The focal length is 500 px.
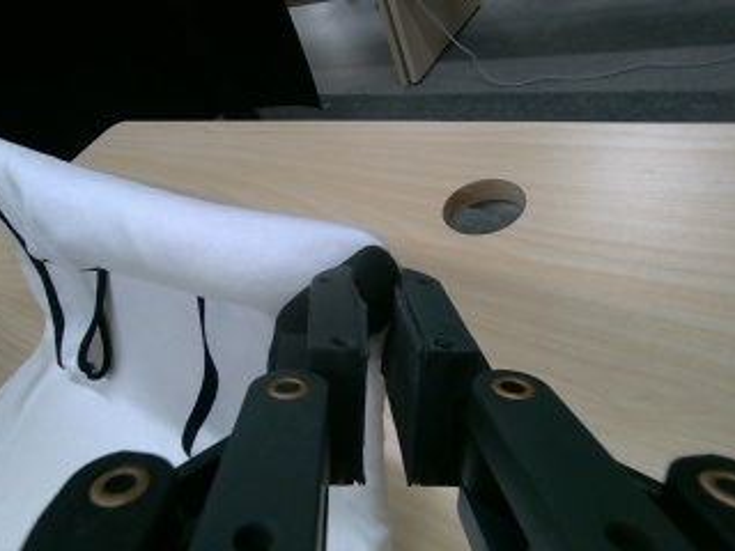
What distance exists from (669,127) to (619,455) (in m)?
0.209

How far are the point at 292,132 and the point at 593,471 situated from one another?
0.445 m

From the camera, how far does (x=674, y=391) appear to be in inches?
8.40

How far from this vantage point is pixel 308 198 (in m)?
0.383

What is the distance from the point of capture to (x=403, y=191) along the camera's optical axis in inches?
13.85

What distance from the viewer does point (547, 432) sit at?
2.50 inches

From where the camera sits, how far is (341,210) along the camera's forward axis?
361 mm

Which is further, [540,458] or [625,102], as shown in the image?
[625,102]

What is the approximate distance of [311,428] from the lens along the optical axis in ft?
0.203

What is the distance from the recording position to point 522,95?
157.1 cm

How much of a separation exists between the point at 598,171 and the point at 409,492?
0.704 feet

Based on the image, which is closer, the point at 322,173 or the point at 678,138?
the point at 678,138

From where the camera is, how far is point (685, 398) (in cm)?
21.0

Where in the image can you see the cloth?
[157, 235]

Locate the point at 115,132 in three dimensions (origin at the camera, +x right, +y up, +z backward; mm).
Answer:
(-327, 187, -620)

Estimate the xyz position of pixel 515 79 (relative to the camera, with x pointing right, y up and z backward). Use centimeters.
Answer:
(46.9, 62.9, -163.9)

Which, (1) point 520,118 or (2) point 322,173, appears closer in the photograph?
(2) point 322,173

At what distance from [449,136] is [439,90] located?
4.890ft
